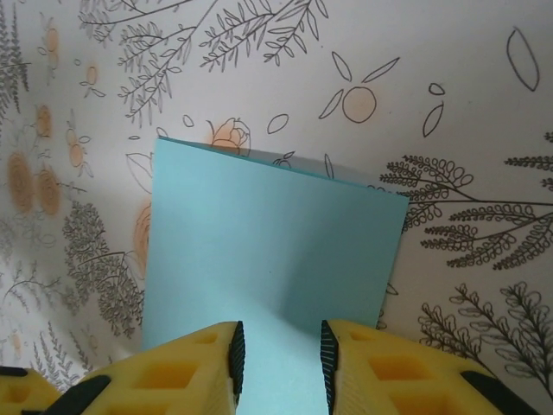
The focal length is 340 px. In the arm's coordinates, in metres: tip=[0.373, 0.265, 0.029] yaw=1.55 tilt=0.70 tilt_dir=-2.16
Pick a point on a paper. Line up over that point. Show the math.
Paper: at (268, 233)
Going straight down, the gripper lands at: (304, 321)
Gap right in the picture ≈ -0.013 m
Gap up in the picture ≈ 0.026 m
Picture right, in the arm's axes = (cos(yaw), sin(yaw)) = (cos(1.55), sin(1.55)) = (0.021, 1.000)
Picture up, in the arm's axes = (-sin(yaw), cos(yaw)) = (-1.000, 0.021)
Move = gap right × picture right + gap up × picture up = -0.013 × (0.021, 1.000) + 0.026 × (-1.000, 0.021) = (-0.026, -0.012) m
New position = tip + move = (0.373, 0.265) + (-0.026, -0.012) = (0.347, 0.253) m
Distance to move = √((-0.026)² + (-0.012)²) = 0.029 m
Lined up already (within 0.02 m)? 0.029 ≥ 0.02, so no
